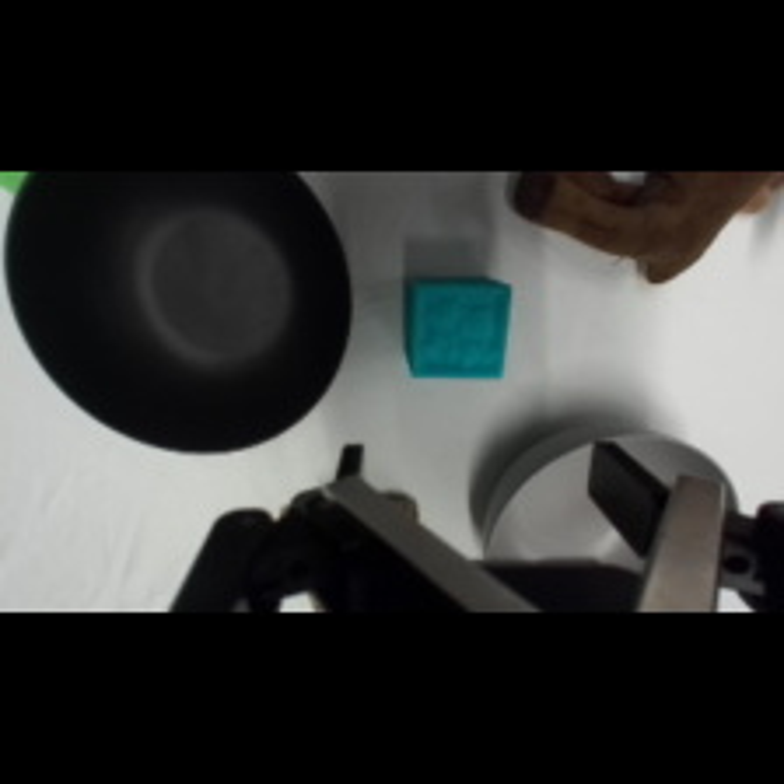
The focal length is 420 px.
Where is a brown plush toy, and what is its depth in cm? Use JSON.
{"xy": [666, 225], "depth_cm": 24.3}
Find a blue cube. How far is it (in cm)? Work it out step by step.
Pixel: (453, 327)
Edge pixels: (407, 329), (509, 329)
Size in pixels = 509 - 407 = 102 px
True size ~ 6.1 cm
Distance from the camera = focal length * true size / size in pixels = 420 * 6.1 / 102 = 25.1 cm
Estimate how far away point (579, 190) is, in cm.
24.5
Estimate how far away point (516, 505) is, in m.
0.338
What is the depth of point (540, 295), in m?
0.293
